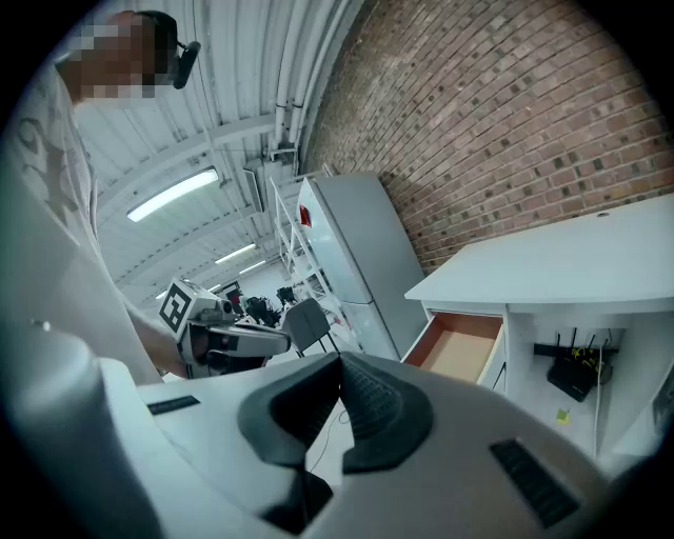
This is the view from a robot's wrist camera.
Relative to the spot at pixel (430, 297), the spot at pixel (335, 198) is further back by 0.45 m.
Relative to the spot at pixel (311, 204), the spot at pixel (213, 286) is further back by 2.89 m.
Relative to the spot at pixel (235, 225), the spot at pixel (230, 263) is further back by 0.54 m.
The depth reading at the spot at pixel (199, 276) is 3.74 m.
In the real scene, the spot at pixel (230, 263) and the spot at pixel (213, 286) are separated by 0.85 m, point to point.
